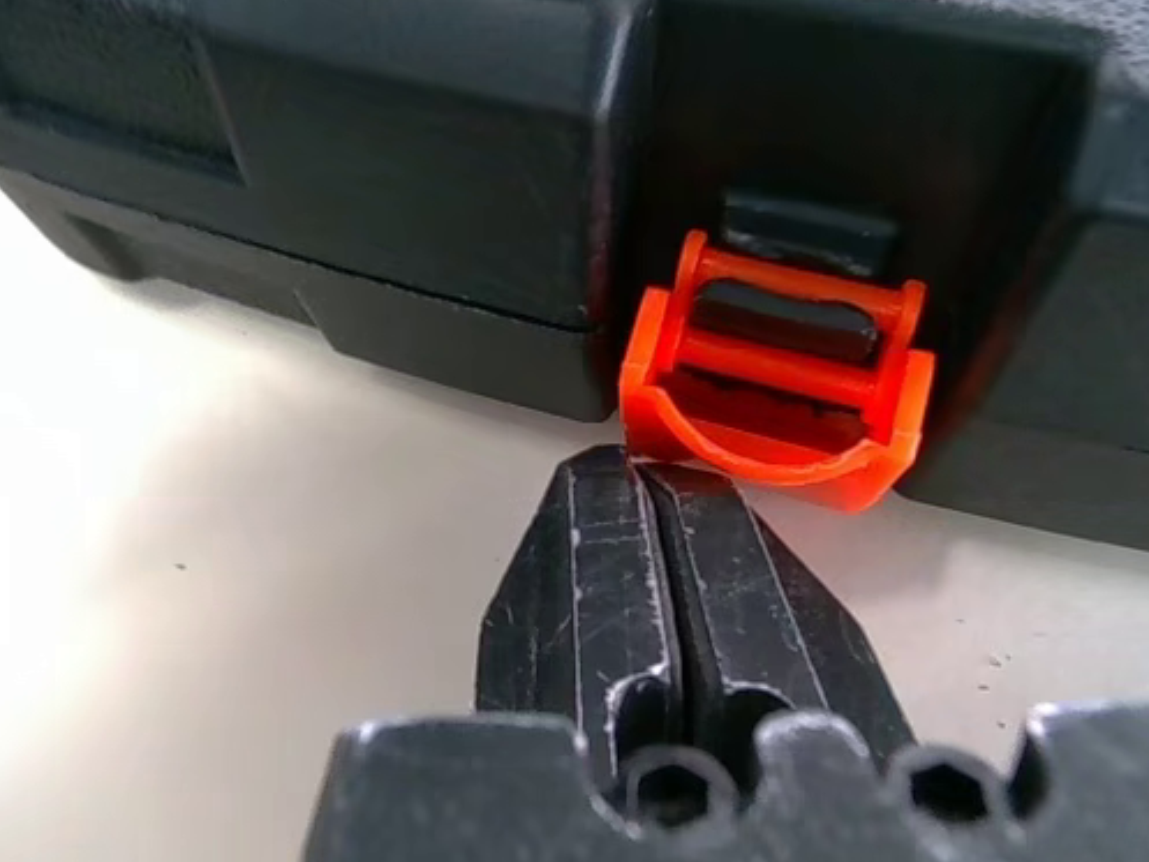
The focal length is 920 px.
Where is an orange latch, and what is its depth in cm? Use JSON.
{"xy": [773, 375], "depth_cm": 9.1}
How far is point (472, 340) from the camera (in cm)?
10.4
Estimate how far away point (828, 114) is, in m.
0.078
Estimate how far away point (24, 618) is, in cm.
11.8
